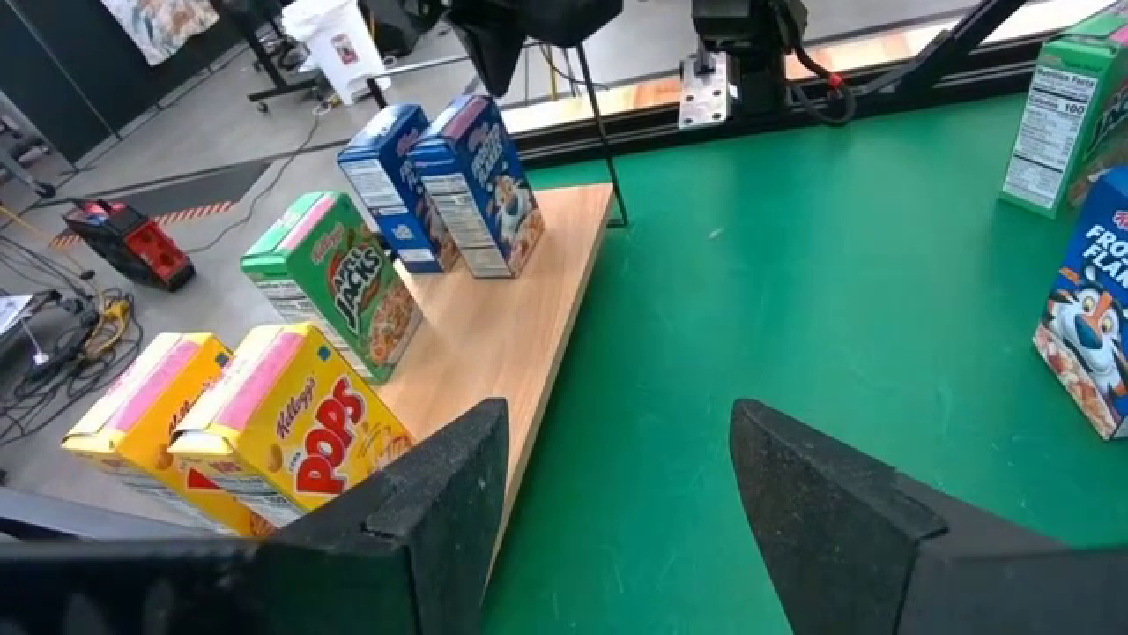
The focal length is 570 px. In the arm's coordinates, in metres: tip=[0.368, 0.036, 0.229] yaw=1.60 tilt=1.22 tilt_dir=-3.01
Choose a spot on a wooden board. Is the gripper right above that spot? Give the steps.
Wooden board: at (487, 344)
Where the gripper would land: below the image
Error right in the image: about -0.122 m
Error up in the image: about 0.234 m
Image right, in the arm's axes = (cos(yaw), sin(yaw)) = (cos(1.60), sin(1.60)) = (-0.029, 1.000)
Image up, in the arm's axes = (-sin(yaw), cos(yaw)) = (-1.000, -0.029)
Move = error right * image right + error up * image up = -0.122 * (-0.029, 1.000) + 0.234 * (-1.000, -0.029) = (-0.230, -0.129) m
Target = tip + move = (0.368, 0.036) + (-0.230, -0.129) = (0.138, -0.093) m
Distance to move = sqrt((-0.230)^2 + (-0.129)^2) = 0.264 m
Lined up (within 0.02 m)? 0.264 >= 0.02, so no
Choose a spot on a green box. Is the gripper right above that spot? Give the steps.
Green box: at (319, 267)
Where the gripper would land: below the image
Error right in the image: about -0.196 m
Error up in the image: about 0.227 m
Image right, in the arm's axes = (cos(yaw), sin(yaw)) = (cos(1.60), sin(1.60)) = (-0.029, 1.000)
Image up, in the arm's axes = (-sin(yaw), cos(yaw)) = (-1.000, -0.029)
Move = error right * image right + error up * image up = -0.196 * (-0.029, 1.000) + 0.227 * (-1.000, -0.029) = (-0.221, -0.203) m
Target = tip + move = (0.368, 0.036) + (-0.221, -0.203) = (0.147, -0.167) m
Distance to move = sqrt((-0.221)^2 + (-0.203)^2) = 0.300 m
Lined up (within 0.02 m)? 0.300 >= 0.02, so no
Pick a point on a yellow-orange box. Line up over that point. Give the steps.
Yellow-orange box: at (288, 431)
Where the gripper would land: below the image
Error right in the image: about -0.169 m
Error up in the image: about 0.095 m
Image right, in the arm's axes = (cos(yaw), sin(yaw)) = (cos(1.60), sin(1.60)) = (-0.029, 1.000)
Image up, in the arm's axes = (-sin(yaw), cos(yaw)) = (-1.000, -0.029)
Move = error right * image right + error up * image up = -0.169 * (-0.029, 1.000) + 0.095 * (-1.000, -0.029) = (-0.090, -0.172) m
Target = tip + move = (0.368, 0.036) + (-0.090, -0.172) = (0.278, -0.136) m
Distance to move = sqrt((-0.090)^2 + (-0.172)^2) = 0.194 m
Lined up already (within 0.02 m)? 0.194 >= 0.02, so no
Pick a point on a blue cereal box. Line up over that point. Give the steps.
Blue cereal box: at (464, 152)
Where the gripper would land: below the image
Error right in the image: about -0.103 m
Error up in the image: about 0.305 m
Image right, in the arm's axes = (cos(yaw), sin(yaw)) = (cos(1.60), sin(1.60)) = (-0.029, 1.000)
Image up, in the arm's axes = (-sin(yaw), cos(yaw)) = (-1.000, -0.029)
Move = error right * image right + error up * image up = -0.103 * (-0.029, 1.000) + 0.305 * (-1.000, -0.029) = (-0.302, -0.112) m
Target = tip + move = (0.368, 0.036) + (-0.302, -0.112) = (0.066, -0.076) m
Distance to move = sqrt((-0.302)^2 + (-0.112)^2) = 0.322 m
Lined up already (within 0.02 m)? 0.322 >= 0.02, so no
